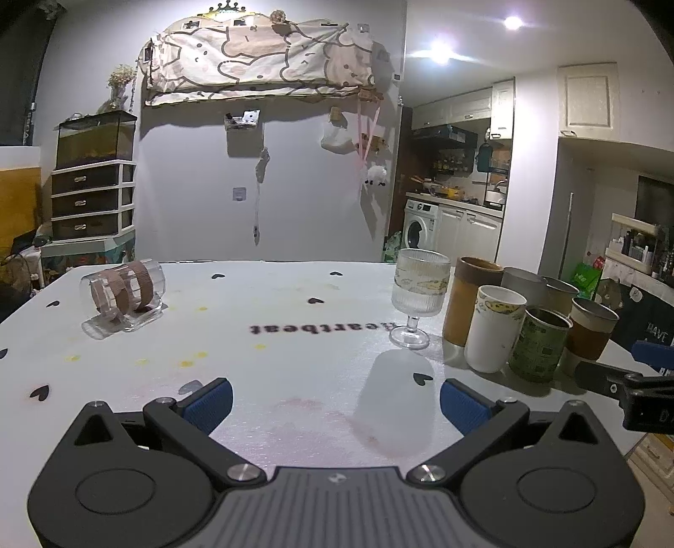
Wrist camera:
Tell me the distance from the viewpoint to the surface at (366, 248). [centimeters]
140.4
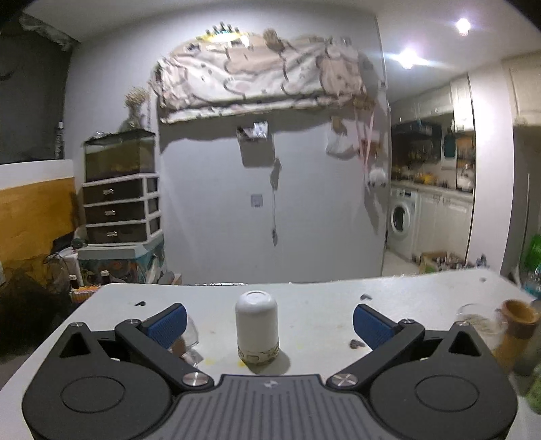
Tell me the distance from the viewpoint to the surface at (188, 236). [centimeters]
117.1
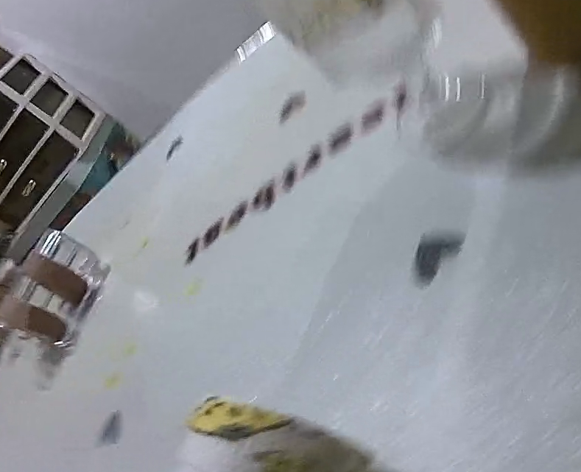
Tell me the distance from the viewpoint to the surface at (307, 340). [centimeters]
25.2
